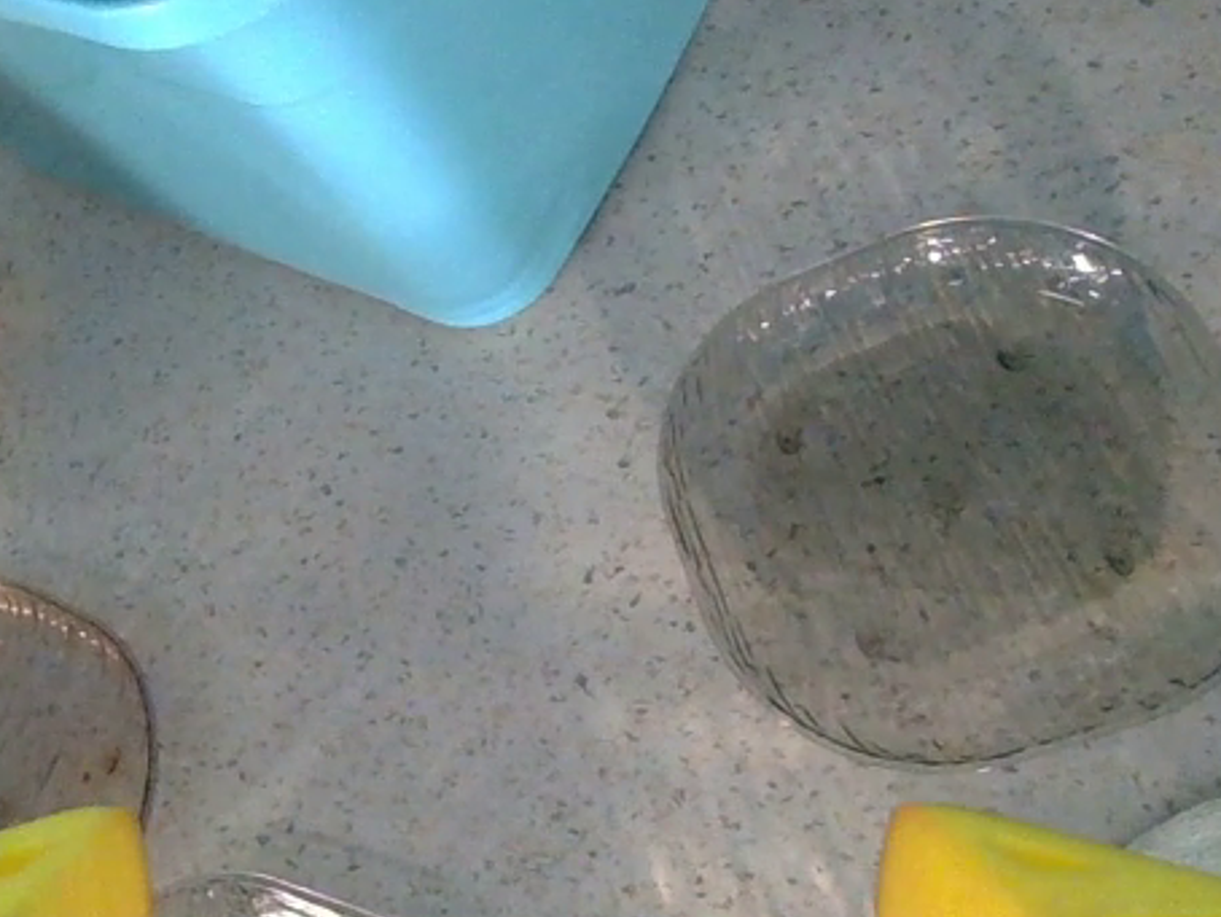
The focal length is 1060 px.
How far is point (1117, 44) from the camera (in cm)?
31.9
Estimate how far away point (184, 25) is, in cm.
19.2
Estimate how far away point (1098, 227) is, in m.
0.302
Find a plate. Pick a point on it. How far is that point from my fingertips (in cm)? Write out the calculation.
Where the fingertips would meet: pixel (511, 858), depth ≈ 9.3 cm
Plate: pixel (980, 485), depth ≈ 28.9 cm
Ahead = object depth − fingertip depth = 28.9 − 9.3 = 19.6 cm
Right of the fingertips ≈ 13.2 cm
Down from the fingertips ≈ -3.0 cm
Distance = √(ahead² + right² + down²) = √(19.6² + 13.2² + (-3.0)²) = 23.8 cm
